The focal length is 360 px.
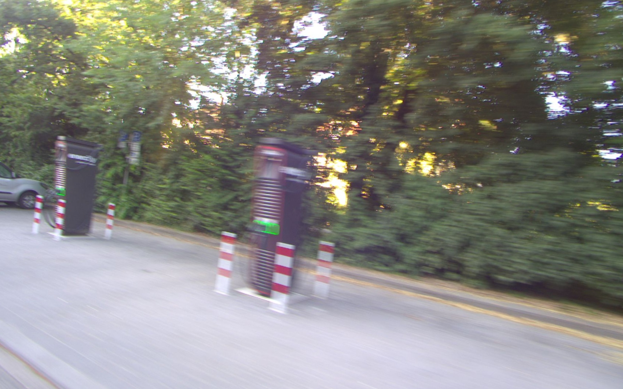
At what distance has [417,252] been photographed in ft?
26.7

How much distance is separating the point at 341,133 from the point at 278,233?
4806mm

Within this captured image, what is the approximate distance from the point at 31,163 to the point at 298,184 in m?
17.7

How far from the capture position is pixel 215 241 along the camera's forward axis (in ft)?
34.1

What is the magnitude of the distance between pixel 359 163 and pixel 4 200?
1286 cm

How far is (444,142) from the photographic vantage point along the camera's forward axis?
831 centimetres

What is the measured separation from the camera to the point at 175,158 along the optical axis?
40.0ft

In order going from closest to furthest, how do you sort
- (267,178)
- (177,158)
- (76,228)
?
(267,178)
(76,228)
(177,158)

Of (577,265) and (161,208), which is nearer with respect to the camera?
(577,265)

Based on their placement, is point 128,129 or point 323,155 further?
point 128,129

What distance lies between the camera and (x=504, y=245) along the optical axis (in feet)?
23.9

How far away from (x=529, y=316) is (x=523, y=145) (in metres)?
3.29

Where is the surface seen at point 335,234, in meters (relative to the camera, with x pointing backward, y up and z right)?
(-9.15, -0.99, 0.60)

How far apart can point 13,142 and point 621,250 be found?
25.1 meters

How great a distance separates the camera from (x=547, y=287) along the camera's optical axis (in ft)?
24.7

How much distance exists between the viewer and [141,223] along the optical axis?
12637 millimetres

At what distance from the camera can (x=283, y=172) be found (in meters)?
5.41

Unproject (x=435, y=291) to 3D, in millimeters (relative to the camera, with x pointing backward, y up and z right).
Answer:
(-7136, -1847, 2440)

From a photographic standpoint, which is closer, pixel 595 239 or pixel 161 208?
pixel 595 239

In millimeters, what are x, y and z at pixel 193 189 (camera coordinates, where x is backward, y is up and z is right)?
(-11610, 135, -3824)

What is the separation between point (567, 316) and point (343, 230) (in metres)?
4.74

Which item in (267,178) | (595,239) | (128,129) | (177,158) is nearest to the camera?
(267,178)

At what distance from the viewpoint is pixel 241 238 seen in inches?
430
